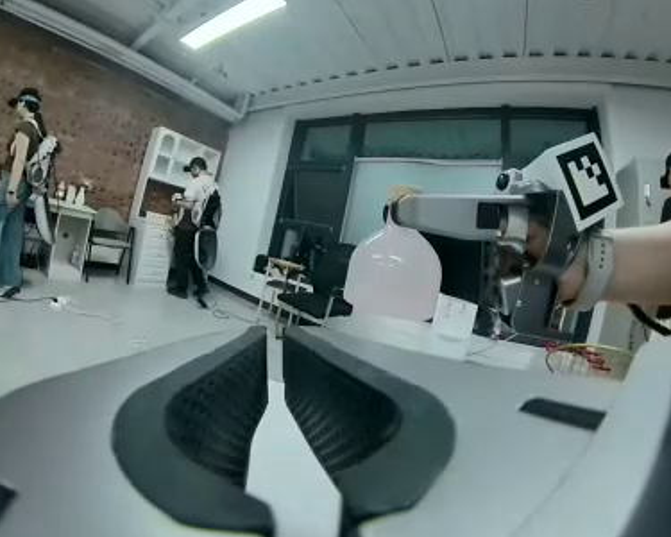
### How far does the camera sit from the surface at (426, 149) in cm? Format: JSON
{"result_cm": 277}

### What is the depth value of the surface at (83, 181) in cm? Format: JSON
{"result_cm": 203}

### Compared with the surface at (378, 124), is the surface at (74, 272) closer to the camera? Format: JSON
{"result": true}

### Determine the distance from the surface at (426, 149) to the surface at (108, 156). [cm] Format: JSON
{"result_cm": 367}

